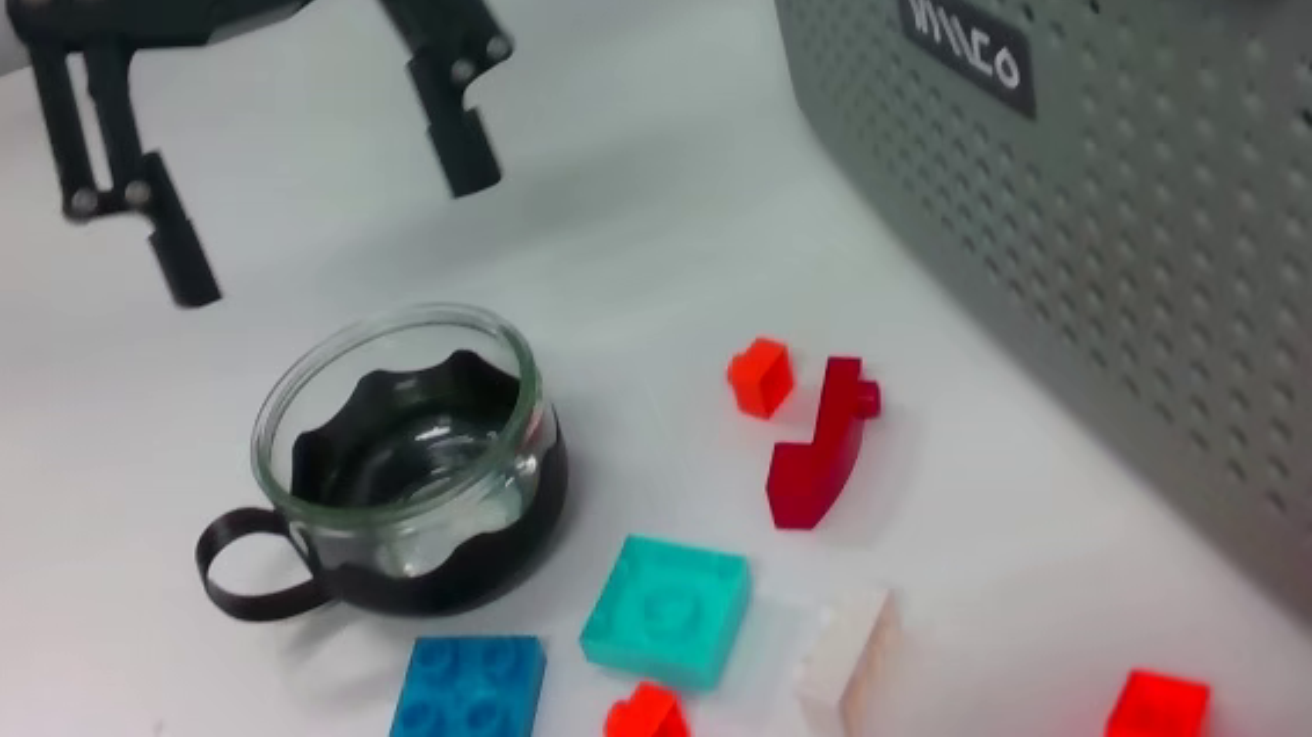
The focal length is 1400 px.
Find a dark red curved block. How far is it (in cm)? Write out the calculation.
Pixel: (805, 483)
Opposite edges: (776, 526), (862, 372)
Span in pixels = sqrt((862 - 776)^2 + (526 - 372)^2) = 176 px
True span: about 4.8 cm
Distance = focal length * true span / span in pixels = 1400 * 4.8 / 176 = 38.2 cm
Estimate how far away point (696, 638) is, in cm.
32.6
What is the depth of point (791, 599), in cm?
33.8
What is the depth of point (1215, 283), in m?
0.267
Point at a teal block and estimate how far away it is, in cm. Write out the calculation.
Pixel: (666, 619)
Opposite edges: (603, 591), (736, 630)
Span in pixels = sqrt((736 - 603)^2 + (630 - 591)^2) = 139 px
True span: about 3.3 cm
Distance = focal length * true span / span in pixels = 1400 * 3.3 / 139 = 33.2 cm
